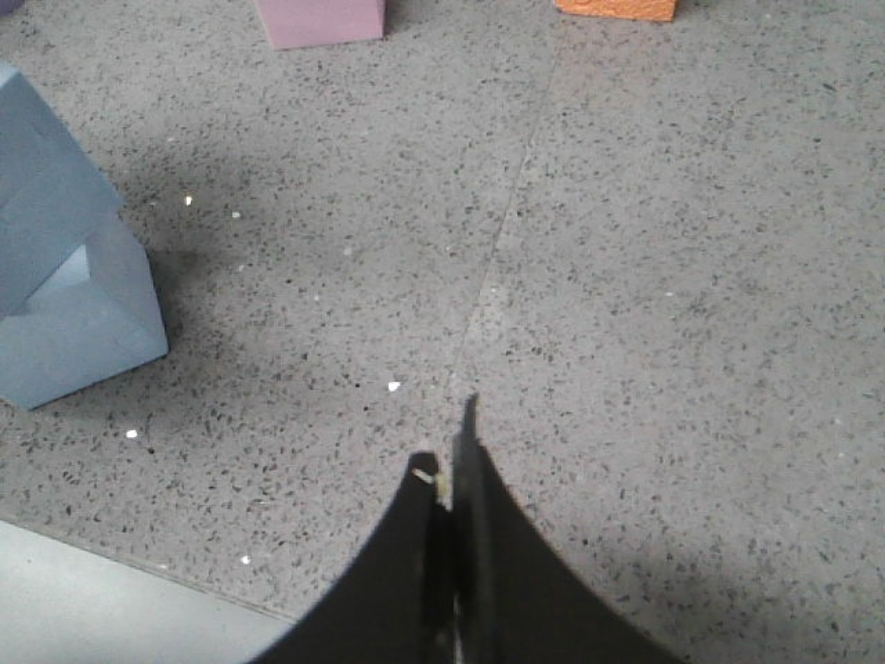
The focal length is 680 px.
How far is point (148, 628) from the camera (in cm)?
22.9
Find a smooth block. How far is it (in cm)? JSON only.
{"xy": [90, 324], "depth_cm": 24.8}
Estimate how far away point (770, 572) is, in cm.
21.5
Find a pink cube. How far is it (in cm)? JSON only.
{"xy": [299, 28], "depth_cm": 35.4}
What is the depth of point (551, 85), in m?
0.33
